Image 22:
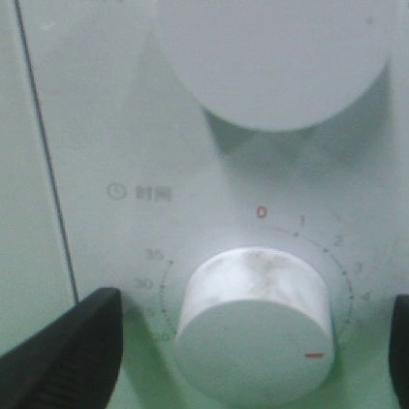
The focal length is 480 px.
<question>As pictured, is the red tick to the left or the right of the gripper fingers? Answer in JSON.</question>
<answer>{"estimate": "right"}</answer>
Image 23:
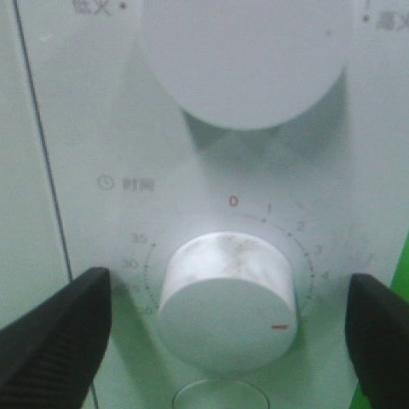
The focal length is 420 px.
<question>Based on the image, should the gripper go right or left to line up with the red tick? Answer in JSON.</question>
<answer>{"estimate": "right"}</answer>
